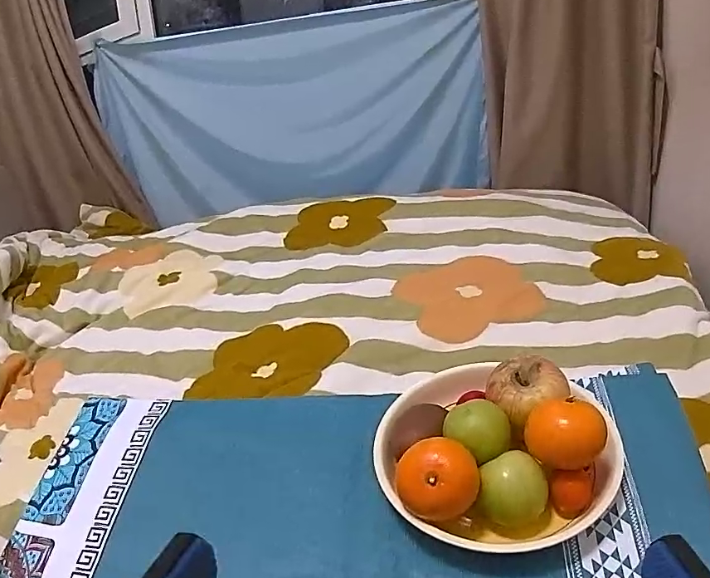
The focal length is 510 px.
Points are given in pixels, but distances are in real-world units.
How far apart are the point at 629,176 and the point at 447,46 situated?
69.2 cm

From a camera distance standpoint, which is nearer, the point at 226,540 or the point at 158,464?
the point at 226,540

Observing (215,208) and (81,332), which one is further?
(215,208)

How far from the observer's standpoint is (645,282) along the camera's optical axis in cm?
89.1

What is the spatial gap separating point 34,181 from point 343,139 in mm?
1160

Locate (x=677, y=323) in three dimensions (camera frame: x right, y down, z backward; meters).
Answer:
(0.557, 0.038, -0.761)

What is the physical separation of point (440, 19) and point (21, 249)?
139.7 cm

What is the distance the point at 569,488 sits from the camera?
1.044 feet

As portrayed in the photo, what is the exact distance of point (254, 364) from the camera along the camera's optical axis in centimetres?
87.8

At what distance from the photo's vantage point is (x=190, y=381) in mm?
880

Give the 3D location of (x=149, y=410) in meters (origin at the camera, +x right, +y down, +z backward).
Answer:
(-0.232, 0.124, -0.525)

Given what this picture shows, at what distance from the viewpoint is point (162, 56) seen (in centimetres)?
151.9

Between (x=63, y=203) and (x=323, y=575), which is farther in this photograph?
(x=63, y=203)

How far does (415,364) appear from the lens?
81.9 centimetres

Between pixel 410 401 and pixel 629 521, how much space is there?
0.694 feet

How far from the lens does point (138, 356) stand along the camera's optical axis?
97.4 cm

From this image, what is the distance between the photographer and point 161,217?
5.926 ft
